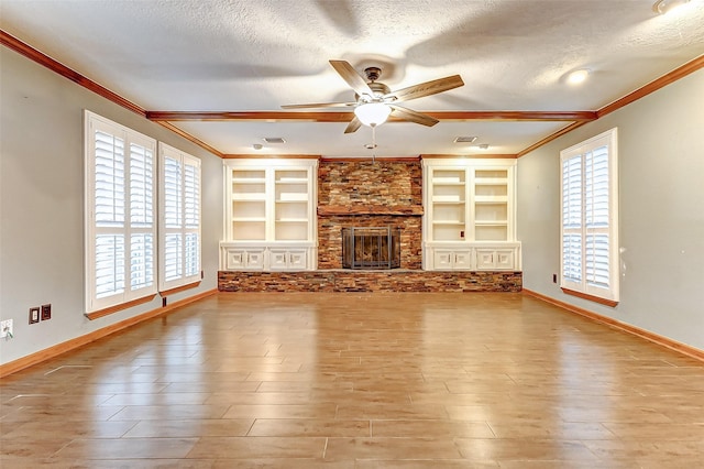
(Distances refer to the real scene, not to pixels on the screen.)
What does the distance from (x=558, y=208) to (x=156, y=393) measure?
17.2ft

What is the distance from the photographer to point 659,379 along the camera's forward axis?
8.36ft

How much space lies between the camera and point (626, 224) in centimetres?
380

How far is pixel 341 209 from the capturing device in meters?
6.76

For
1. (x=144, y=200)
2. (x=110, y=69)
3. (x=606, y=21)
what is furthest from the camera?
(x=144, y=200)

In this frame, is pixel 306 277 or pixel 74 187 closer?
pixel 74 187

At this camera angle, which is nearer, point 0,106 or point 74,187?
point 0,106

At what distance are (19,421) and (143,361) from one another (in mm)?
956

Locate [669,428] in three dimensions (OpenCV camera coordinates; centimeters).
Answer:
(168, 103, 191)

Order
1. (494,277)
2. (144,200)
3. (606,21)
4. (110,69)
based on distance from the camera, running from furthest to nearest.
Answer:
(494,277) → (144,200) → (110,69) → (606,21)

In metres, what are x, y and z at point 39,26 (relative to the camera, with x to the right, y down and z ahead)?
(-2.19, -1.45, 2.52)

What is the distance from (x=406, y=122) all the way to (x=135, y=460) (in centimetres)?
418

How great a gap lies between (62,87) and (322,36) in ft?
7.90

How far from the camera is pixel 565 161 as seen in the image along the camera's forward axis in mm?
4883

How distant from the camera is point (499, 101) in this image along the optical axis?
13.0 feet

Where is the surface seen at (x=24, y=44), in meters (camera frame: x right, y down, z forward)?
(-2.50, -1.45, 2.75)

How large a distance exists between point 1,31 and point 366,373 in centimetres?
360

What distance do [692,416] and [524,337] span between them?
159 centimetres

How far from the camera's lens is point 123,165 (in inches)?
153

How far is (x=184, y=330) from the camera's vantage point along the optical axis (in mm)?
3865

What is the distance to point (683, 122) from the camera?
10.3 feet

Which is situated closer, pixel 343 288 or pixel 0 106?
pixel 0 106

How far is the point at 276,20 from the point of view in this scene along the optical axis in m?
2.44
